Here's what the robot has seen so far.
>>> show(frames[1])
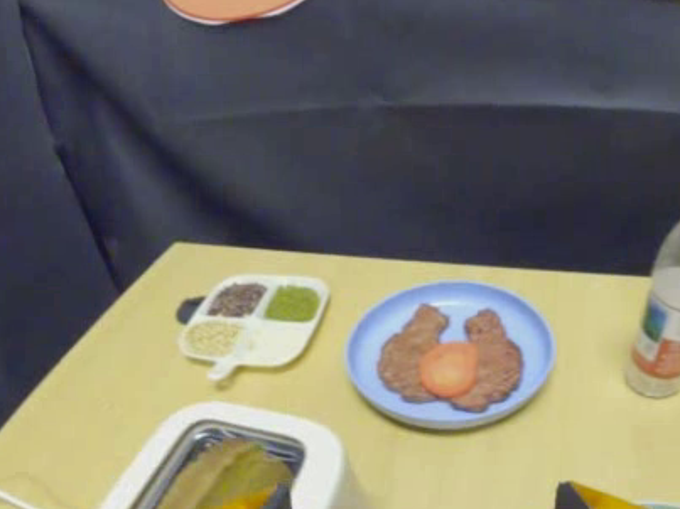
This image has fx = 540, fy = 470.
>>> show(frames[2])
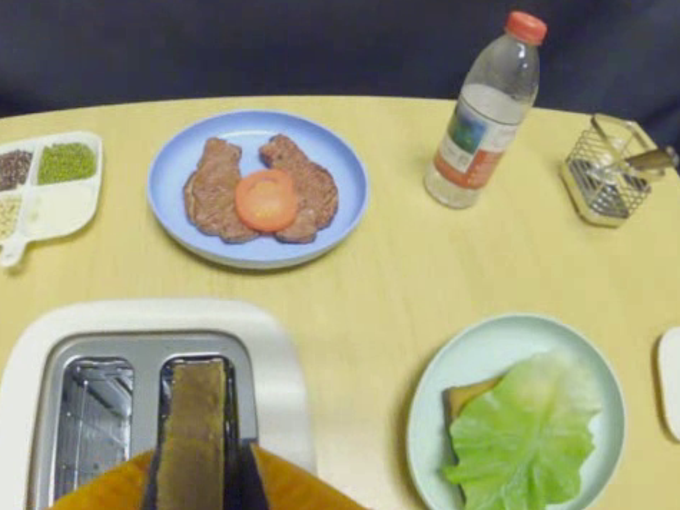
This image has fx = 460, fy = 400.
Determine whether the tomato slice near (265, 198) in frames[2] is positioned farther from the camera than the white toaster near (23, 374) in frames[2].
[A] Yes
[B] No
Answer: [A]
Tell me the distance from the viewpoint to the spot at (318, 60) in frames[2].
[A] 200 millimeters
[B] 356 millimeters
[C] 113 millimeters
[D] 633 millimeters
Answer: [D]
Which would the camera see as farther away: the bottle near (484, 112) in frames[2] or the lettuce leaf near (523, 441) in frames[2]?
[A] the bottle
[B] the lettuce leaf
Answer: [A]
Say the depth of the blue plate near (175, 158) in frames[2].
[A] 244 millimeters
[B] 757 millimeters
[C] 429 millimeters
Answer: [C]
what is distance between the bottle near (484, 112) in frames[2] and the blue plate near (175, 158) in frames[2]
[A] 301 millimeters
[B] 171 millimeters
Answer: [A]
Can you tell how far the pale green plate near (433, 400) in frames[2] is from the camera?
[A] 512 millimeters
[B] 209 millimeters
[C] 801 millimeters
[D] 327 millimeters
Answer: [D]
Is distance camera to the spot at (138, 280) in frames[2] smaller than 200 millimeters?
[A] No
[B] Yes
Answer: [A]
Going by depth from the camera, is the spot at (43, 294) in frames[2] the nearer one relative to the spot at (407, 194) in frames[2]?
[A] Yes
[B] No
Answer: [A]
